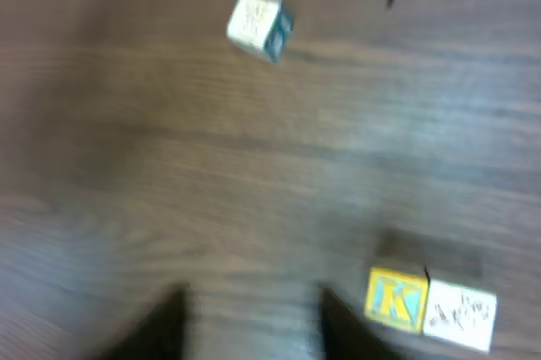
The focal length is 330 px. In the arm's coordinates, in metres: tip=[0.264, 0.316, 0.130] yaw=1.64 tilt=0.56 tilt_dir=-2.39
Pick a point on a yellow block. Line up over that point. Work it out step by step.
Yellow block: pixel (397, 290)
Going straight down, the gripper lands at: (326, 227)
Error right in the picture: about 0.044 m
Error up in the picture: about -0.027 m
Picture right, in the arm's axes = (cos(yaw), sin(yaw)) = (cos(1.64), sin(1.64)) = (-0.069, 0.998)
Picture up, in the arm's axes = (-sin(yaw), cos(yaw)) = (-0.998, -0.069)
Move = error right * picture right + error up * picture up = 0.044 * (-0.069, 0.998) + (-0.027) * (-0.998, -0.069) = (0.024, 0.046) m
Goal = tip + move = (0.264, 0.316) + (0.024, 0.046) = (0.288, 0.362) m
Distance to move = sqrt(0.024^2 + 0.046^2) = 0.052 m
Lined up before moving (within 0.02 m)? 0.052 >= 0.02, so no
